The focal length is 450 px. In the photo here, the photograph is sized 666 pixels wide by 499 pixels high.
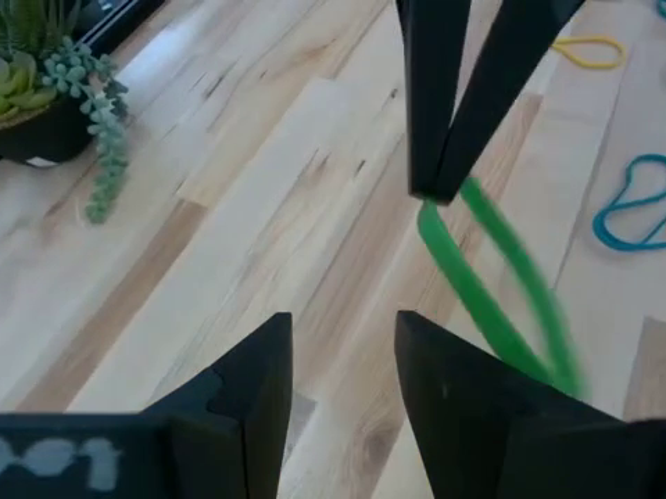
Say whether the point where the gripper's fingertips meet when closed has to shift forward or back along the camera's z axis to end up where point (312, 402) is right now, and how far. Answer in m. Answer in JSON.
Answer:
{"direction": "forward", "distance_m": 0.126}

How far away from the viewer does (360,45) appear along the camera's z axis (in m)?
0.391

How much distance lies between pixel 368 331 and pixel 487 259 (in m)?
0.082

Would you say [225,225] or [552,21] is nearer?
[552,21]

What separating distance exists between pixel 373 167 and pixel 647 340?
18.5cm

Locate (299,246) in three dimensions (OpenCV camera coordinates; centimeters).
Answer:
(-2.2, -0.2, 28.9)

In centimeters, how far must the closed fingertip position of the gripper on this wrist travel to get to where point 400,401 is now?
13.7

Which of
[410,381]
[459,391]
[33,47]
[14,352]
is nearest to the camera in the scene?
[459,391]

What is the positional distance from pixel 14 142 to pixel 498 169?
13.64 inches

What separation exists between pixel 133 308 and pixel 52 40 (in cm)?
21.5

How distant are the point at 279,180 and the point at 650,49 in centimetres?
28.3

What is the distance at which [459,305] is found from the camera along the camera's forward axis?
25.3cm

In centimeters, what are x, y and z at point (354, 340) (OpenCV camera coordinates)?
(1.2, 5.1, 25.1)

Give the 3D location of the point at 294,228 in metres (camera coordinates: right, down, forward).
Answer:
(-0.026, -0.014, 0.298)

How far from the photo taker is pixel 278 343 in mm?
86

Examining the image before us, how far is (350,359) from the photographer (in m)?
0.246

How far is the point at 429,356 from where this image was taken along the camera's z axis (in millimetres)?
84

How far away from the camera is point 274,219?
30.4cm

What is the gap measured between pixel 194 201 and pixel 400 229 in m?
0.149

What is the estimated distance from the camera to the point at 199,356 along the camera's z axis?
25.8cm

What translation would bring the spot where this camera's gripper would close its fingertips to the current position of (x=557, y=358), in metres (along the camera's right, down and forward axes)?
(0.109, 0.035, 0.122)

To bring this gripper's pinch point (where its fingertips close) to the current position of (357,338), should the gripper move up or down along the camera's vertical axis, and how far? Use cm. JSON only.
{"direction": "down", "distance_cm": 3.0}

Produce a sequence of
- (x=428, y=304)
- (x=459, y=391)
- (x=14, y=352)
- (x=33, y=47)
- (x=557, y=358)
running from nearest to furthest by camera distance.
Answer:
(x=459, y=391) < (x=557, y=358) < (x=428, y=304) < (x=14, y=352) < (x=33, y=47)

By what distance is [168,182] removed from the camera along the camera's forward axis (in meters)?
0.337

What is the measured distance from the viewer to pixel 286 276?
279 millimetres

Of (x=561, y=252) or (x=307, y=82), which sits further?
(x=307, y=82)

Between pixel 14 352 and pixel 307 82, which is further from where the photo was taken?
pixel 307 82
